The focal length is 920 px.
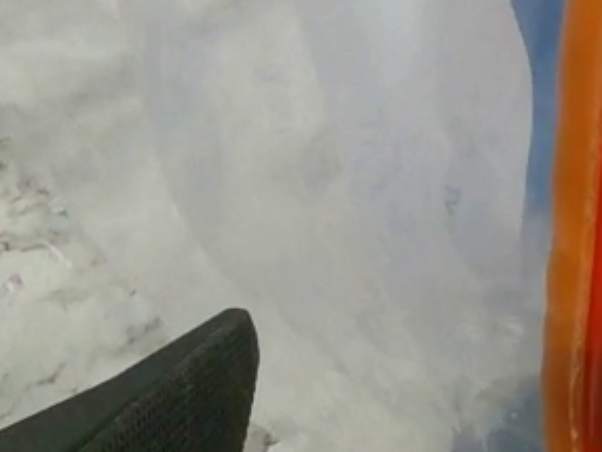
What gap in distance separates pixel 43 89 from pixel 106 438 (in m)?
0.274

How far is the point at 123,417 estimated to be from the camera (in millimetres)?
102

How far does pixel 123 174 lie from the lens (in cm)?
37.5

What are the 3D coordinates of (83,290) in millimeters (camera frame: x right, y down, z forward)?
(-77, 24, 358)

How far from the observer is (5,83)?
13.36 inches

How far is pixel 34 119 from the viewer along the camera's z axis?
34.7 centimetres

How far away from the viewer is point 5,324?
13.08 inches

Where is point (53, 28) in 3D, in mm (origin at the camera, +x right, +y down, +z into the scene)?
(-88, -72, 357)

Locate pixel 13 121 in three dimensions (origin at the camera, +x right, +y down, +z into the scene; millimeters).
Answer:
(-97, -36, 341)

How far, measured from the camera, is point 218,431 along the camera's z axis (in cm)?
13.1

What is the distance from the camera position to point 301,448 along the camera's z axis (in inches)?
17.26

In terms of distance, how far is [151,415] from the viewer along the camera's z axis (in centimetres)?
10.6

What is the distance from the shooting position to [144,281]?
14.92 inches
